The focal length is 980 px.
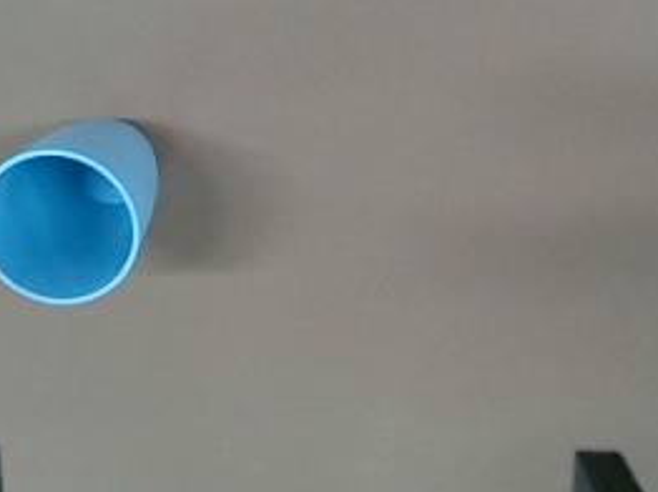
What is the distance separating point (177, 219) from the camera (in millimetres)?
576

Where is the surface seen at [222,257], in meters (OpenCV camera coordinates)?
(-0.063, 0.005, 0.585)

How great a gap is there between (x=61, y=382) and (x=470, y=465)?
261 millimetres

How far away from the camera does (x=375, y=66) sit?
21.18 inches

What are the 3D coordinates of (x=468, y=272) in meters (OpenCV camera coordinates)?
(0.083, 0.014, 0.584)

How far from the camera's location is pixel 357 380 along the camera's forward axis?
61.3 centimetres

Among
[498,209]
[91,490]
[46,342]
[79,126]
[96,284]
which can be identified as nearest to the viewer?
[96,284]

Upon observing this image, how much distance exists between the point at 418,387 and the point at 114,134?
243 mm

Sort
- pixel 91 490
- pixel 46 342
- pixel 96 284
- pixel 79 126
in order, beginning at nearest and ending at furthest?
pixel 96 284 < pixel 79 126 < pixel 46 342 < pixel 91 490

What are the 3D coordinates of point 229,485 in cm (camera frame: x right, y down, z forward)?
(-6.3, 15.0, 64.5)

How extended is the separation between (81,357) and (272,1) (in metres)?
0.250

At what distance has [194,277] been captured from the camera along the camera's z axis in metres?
0.590

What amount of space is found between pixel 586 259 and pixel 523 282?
0.130ft

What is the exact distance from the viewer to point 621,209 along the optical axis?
1.858 feet

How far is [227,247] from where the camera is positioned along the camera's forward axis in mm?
582

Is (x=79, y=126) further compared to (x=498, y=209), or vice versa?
(x=498, y=209)

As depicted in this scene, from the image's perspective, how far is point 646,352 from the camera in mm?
601

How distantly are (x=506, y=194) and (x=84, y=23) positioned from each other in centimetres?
25.9

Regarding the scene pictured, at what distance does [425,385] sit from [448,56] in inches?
8.12

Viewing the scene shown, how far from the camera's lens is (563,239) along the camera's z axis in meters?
0.575

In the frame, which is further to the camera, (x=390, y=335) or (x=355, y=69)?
(x=390, y=335)

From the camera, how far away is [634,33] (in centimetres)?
52.7
